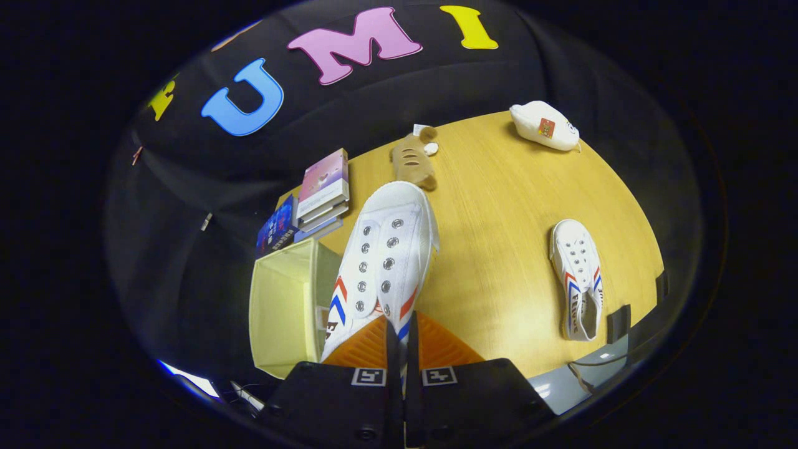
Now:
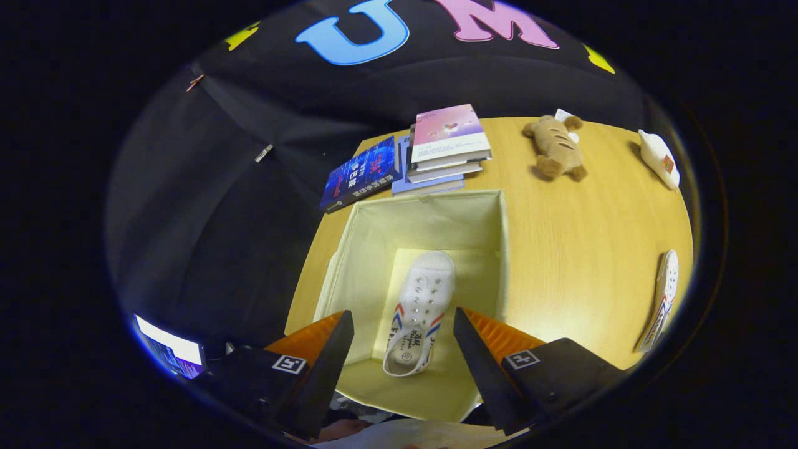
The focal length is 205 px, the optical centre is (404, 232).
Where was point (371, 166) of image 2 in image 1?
[279, 224]
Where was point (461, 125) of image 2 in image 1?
[330, 174]
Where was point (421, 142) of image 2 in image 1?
[304, 198]
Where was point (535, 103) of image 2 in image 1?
[403, 122]
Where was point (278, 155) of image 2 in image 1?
[218, 221]
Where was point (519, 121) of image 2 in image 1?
[388, 148]
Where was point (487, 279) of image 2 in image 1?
hidden
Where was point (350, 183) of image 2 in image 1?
[269, 240]
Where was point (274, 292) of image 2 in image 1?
hidden
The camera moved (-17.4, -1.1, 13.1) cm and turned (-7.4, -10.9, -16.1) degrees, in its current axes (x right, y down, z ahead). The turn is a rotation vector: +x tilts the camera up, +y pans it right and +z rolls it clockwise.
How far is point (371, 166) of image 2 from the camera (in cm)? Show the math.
Same point in image 1: (279, 224)
Lens distortion: too large to triangulate
Depth ≈ 49.9 cm
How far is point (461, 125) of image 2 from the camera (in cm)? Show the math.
Same point in image 1: (330, 174)
Lens distortion: too large to triangulate
Depth ≈ 39.8 cm
